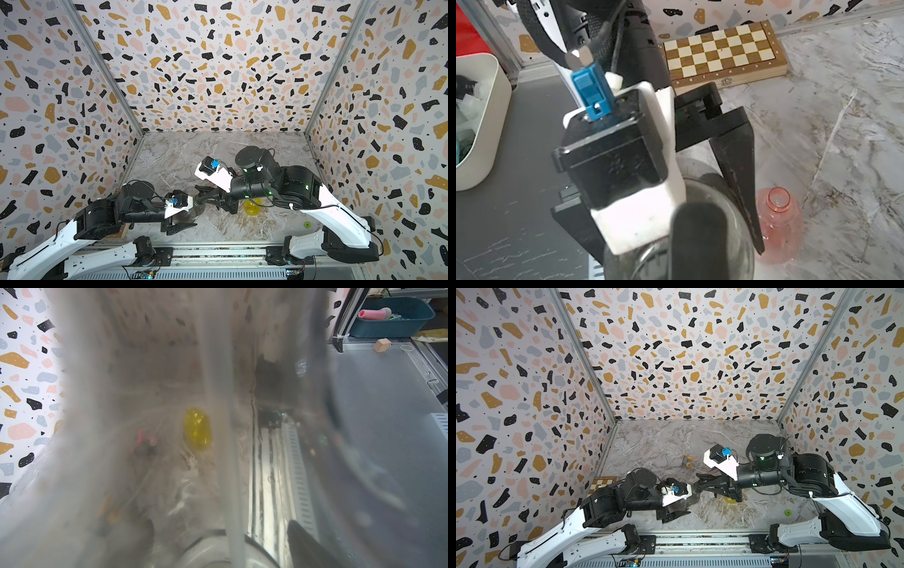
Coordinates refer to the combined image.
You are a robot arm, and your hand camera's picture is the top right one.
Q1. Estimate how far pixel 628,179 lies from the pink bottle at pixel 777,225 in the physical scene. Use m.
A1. Roughly 0.354m.

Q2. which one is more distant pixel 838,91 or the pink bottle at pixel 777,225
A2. Pixel 838,91.

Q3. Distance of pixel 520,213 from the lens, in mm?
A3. Roughly 590mm.

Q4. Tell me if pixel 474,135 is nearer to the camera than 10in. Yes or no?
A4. No.

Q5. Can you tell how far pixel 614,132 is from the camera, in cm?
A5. Roughly 11.1cm.

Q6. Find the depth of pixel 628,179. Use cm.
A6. Roughly 11.9cm.

